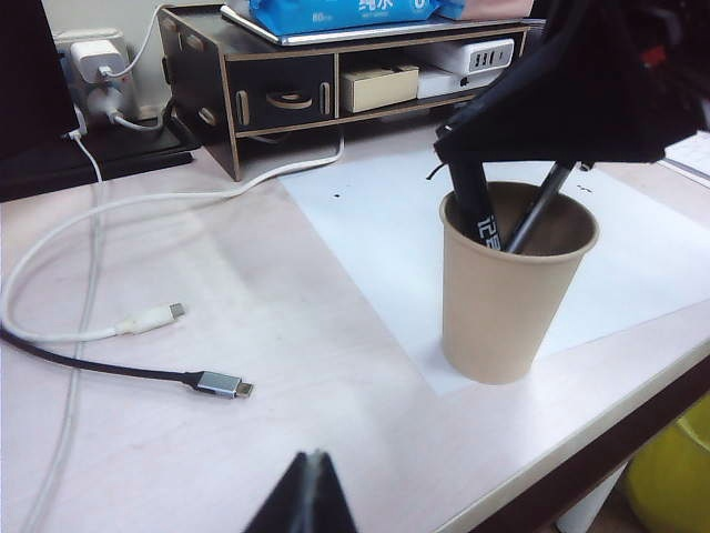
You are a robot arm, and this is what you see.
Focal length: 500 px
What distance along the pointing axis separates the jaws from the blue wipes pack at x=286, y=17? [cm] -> Approx. 41.4 cm.
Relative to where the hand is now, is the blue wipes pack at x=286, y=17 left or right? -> Left.
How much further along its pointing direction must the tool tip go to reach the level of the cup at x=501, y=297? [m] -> Around 0.133 m forward.
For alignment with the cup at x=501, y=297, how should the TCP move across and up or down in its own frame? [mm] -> It's 72 mm right and 45 mm down in the gripper's frame.
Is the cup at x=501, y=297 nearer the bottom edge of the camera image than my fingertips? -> No.
